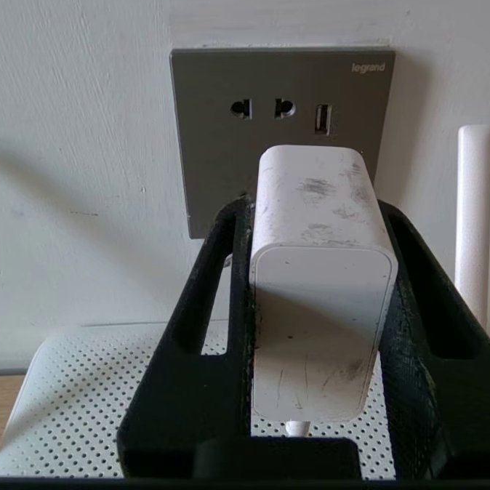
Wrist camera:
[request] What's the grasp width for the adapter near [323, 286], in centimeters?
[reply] 3 centimeters
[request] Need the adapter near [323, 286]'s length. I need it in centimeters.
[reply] 7 centimeters
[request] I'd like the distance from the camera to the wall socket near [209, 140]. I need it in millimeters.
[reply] 203 millimeters
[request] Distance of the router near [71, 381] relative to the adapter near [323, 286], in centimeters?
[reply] 19 centimeters
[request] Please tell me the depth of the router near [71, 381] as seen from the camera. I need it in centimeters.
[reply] 24 centimeters
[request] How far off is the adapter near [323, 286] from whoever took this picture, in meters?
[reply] 0.10 meters
